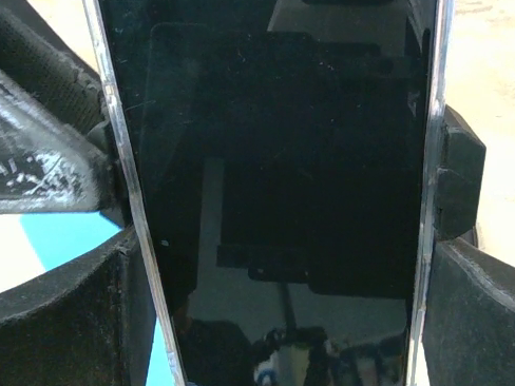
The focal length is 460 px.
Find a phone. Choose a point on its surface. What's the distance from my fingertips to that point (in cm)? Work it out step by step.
Where the fingertips would meet: pixel (289, 224), depth ≈ 15.0 cm
Phone: pixel (268, 19), depth ≈ 9.6 cm
Ahead = object depth - fingertip depth = 9.6 - 15.0 = -5.4 cm
Right of the fingertips ≈ -0.4 cm
Down from the fingertips ≈ -4.8 cm
Straight-line distance = sqrt(ahead^2 + right^2 + down^2) = sqrt((-5.4)^2 + (-0.4)^2 + (-4.8)^2) = 7.2 cm
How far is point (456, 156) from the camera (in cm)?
10.8
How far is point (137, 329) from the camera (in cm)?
11.8
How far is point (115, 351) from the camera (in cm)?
10.3
